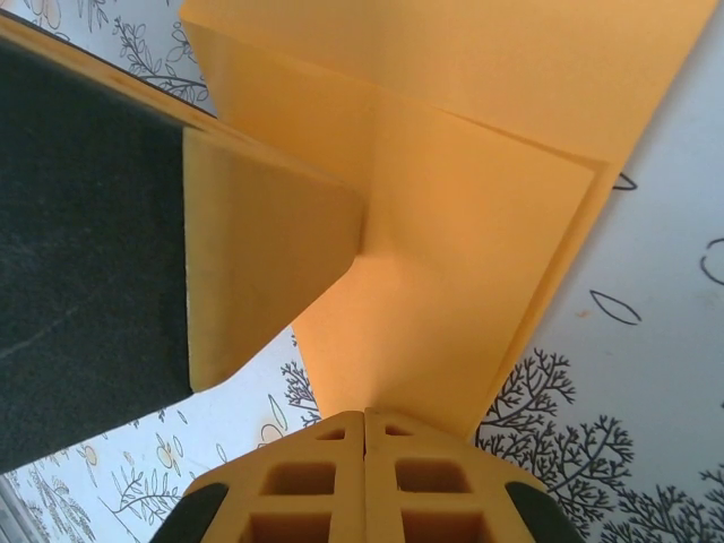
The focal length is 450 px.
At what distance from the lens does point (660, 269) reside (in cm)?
6.2

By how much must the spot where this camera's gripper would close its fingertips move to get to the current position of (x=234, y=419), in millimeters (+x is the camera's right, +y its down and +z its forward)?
(-36, 6, 28)

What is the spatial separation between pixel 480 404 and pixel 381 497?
0.027 meters

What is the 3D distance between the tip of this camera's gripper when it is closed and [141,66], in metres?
0.109

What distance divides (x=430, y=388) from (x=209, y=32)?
0.293 ft

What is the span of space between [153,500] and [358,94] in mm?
154

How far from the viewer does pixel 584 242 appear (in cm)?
6.6

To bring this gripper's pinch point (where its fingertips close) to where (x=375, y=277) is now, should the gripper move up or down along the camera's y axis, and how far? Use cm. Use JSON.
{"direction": "up", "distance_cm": 3.3}

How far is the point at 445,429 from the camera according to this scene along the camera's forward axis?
0.275 feet

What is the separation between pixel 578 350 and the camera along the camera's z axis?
6.9 cm

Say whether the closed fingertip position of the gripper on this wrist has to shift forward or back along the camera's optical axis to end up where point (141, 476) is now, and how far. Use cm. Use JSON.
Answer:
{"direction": "forward", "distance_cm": 6.4}

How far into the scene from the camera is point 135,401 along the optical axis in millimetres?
59

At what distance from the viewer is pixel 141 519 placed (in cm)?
16.3

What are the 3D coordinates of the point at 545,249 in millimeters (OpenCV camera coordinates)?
(28, -3, 68)

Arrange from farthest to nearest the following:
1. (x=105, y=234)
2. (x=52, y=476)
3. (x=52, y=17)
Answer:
1. (x=52, y=476)
2. (x=52, y=17)
3. (x=105, y=234)

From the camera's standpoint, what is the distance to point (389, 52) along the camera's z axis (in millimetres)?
76

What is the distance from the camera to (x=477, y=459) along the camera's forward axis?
2.76 inches

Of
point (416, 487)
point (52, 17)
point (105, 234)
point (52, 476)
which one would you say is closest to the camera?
point (105, 234)

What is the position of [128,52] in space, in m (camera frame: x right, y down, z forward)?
(-0.063, -0.059, 0.119)

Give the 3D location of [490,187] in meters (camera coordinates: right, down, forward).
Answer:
(0.020, -0.013, 0.070)

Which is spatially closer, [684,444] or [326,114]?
[684,444]

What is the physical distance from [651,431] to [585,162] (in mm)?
41

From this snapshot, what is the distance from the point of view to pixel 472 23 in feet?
0.223

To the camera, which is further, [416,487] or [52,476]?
[52,476]

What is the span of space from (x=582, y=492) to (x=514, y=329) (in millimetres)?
29

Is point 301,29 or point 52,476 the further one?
point 52,476
